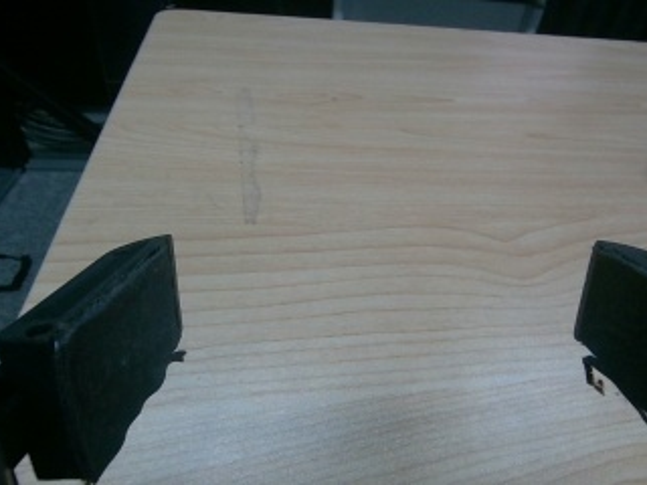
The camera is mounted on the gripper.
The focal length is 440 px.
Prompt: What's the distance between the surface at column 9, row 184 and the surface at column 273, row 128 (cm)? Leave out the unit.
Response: 117.1

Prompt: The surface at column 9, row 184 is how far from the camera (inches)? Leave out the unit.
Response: 45.2

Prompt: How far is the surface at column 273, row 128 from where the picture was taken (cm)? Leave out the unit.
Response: 27.6

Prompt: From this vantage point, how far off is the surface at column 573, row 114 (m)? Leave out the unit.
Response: 0.337

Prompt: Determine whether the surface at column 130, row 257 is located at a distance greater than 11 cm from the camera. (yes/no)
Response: No

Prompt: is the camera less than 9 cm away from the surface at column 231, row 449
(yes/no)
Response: No

